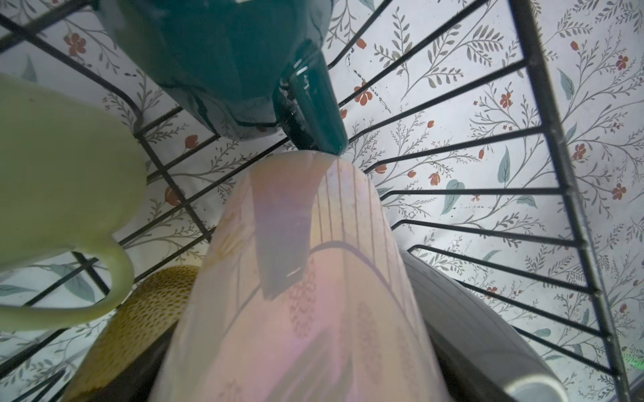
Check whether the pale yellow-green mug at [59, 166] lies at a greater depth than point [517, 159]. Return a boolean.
False
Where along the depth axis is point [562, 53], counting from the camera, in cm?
About 21.4 cm
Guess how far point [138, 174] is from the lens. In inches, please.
About 5.5 in
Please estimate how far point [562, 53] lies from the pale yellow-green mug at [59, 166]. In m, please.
About 0.384 m
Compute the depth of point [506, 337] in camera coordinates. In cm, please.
About 10.3 cm
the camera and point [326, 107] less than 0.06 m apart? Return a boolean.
False
